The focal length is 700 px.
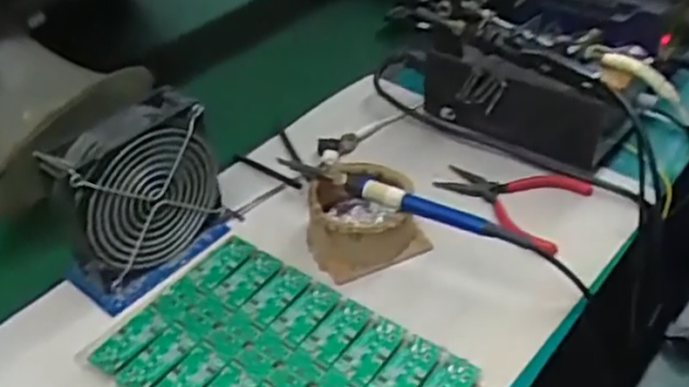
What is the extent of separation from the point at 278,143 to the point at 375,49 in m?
0.282

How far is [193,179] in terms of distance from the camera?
547 millimetres

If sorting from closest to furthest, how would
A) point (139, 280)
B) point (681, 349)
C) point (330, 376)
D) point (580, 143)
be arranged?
point (330, 376) → point (139, 280) → point (580, 143) → point (681, 349)

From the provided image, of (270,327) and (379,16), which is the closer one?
(270,327)

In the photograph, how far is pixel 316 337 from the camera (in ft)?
1.612

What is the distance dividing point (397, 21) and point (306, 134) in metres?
0.254

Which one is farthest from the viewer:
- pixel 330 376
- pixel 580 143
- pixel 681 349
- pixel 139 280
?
pixel 681 349

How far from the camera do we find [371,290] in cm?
53.2

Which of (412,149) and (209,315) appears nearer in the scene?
(209,315)

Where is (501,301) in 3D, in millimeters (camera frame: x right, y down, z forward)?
(117, 80, 522)

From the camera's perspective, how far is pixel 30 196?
525mm

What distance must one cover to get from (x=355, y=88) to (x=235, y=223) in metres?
0.221

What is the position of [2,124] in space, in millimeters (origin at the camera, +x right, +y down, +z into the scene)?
(-260, -53, 531)

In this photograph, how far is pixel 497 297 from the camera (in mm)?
523

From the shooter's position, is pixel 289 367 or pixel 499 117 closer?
pixel 289 367

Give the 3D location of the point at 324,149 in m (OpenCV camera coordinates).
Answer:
(-0.019, -0.041, 0.655)

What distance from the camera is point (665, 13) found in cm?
68.6

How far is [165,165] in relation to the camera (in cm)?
52.1

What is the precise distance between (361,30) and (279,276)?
1.450 ft

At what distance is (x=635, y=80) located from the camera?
623 millimetres

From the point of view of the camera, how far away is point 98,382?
474mm

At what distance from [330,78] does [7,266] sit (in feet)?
1.649

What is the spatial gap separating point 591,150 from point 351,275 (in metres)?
0.242
